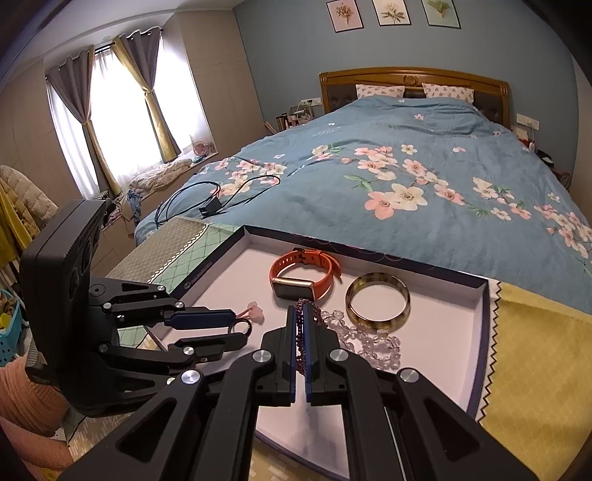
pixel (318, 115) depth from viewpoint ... 212 cm
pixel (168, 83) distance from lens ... 165 cm
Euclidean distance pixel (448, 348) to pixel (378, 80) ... 216 cm
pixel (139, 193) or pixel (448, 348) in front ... pixel (448, 348)
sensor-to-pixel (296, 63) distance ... 179 cm
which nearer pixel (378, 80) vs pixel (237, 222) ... pixel (237, 222)
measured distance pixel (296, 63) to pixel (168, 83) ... 142 cm
